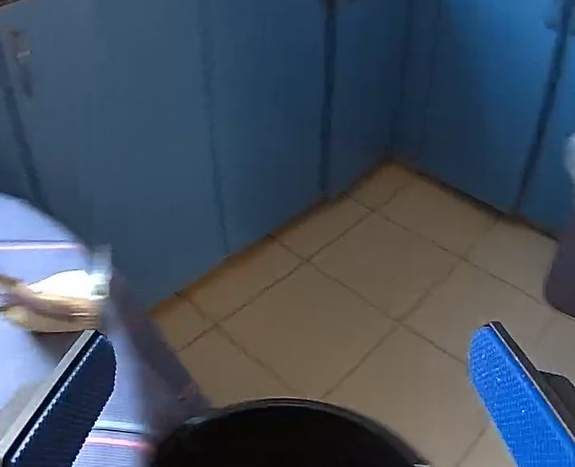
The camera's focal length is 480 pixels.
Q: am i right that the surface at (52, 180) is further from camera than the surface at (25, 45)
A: Yep.
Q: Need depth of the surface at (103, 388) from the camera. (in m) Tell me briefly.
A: Roughly 0.101 metres from the viewpoint.
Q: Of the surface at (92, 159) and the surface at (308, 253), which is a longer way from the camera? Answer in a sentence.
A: The surface at (308, 253) is further away.
